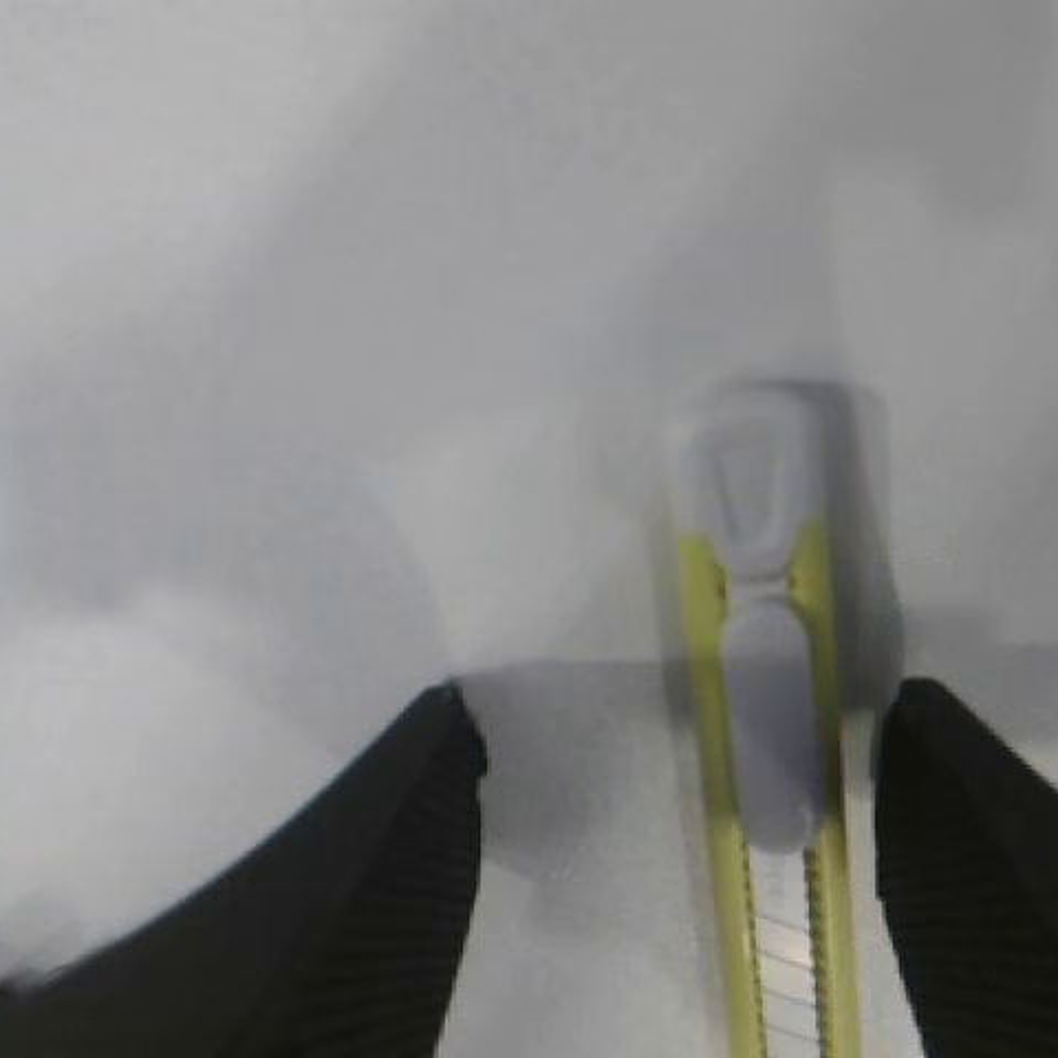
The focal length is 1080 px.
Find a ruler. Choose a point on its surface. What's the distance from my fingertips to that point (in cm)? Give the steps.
Where the fingertips would meet: pixel (673, 715), depth ≈ 12.1 cm
Ruler: pixel (746, 452), depth ≈ 10.2 cm
Ahead = object depth − fingertip depth = 10.2 − 12.1 = -1.9 cm
Right of the fingertips ≈ 0.7 cm
Down from the fingertips ≈ -2.9 cm
Total distance = √(ahead² + right² + down²) = √((-1.9)² + 0.7² + (-2.9)²) = 3.5 cm
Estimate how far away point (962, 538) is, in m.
0.116
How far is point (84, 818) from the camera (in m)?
0.118
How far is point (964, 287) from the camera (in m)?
0.109
